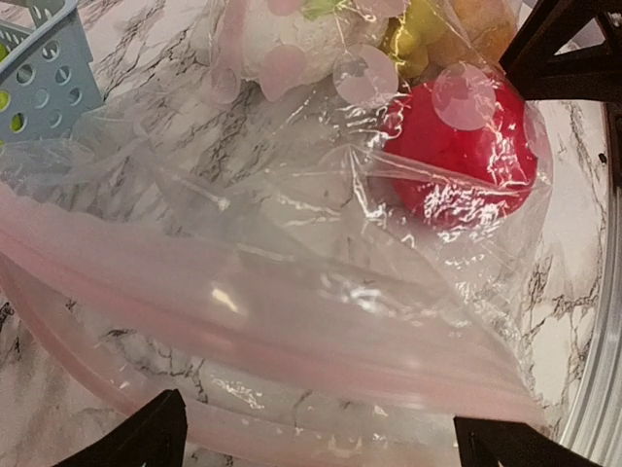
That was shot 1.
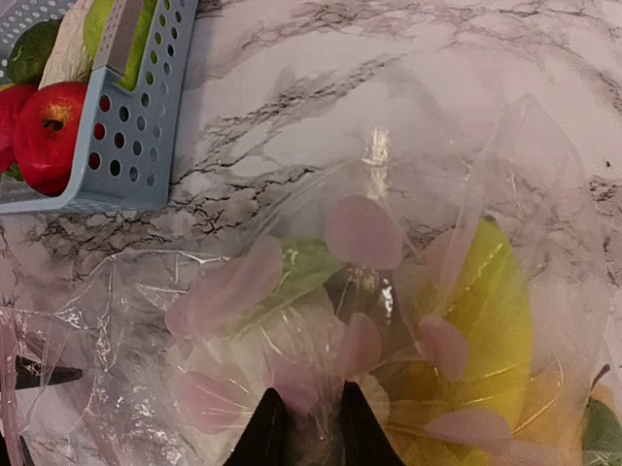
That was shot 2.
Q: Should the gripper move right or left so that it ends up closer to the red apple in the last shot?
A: left
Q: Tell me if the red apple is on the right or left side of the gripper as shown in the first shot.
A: right
